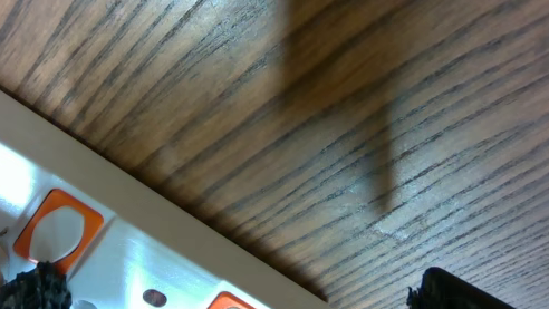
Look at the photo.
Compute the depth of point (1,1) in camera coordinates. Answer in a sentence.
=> Measured from the camera, point (1,1) is 8.4 centimetres away.
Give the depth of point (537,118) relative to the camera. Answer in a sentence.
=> Seen from the camera, point (537,118) lies at a depth of 9.9 centimetres.
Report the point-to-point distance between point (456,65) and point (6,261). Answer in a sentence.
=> The straight-line distance between point (456,65) and point (6,261) is 12.2 centimetres.
